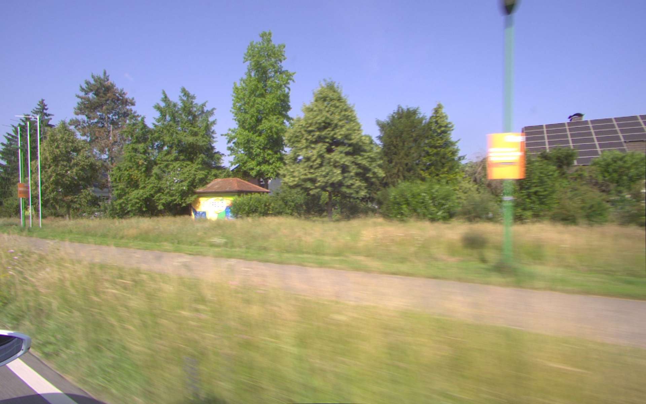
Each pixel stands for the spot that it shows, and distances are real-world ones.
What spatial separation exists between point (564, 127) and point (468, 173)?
1140 centimetres

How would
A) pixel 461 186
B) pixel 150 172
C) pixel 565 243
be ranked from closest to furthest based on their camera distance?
1. pixel 565 243
2. pixel 461 186
3. pixel 150 172

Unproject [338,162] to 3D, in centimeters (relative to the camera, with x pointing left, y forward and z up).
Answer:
(-77, 1651, 220)

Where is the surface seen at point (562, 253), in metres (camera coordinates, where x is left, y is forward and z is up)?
(-5.25, 7.26, -0.95)

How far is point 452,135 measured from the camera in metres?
24.8

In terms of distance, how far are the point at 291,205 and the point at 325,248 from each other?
19253 millimetres

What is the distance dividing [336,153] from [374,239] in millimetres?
8508

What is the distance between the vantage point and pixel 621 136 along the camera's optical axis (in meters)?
26.6

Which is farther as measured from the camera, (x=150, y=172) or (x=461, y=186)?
(x=150, y=172)

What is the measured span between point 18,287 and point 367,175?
47.6ft

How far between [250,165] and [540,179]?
79.4 ft

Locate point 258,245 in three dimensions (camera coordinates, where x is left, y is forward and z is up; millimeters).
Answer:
(2080, 10616, -1163)

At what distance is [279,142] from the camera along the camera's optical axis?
32.7 meters

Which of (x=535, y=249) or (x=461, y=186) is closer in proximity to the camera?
(x=535, y=249)

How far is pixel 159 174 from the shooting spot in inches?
1112

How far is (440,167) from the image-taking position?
24093mm

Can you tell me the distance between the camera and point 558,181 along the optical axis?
66.9 ft

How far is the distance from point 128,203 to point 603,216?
35264 millimetres

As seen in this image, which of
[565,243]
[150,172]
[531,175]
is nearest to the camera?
[565,243]

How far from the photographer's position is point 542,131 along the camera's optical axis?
100ft

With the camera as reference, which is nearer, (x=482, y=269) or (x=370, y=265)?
(x=482, y=269)

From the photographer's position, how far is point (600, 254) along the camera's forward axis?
22.4ft

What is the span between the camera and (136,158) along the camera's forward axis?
90.4 ft
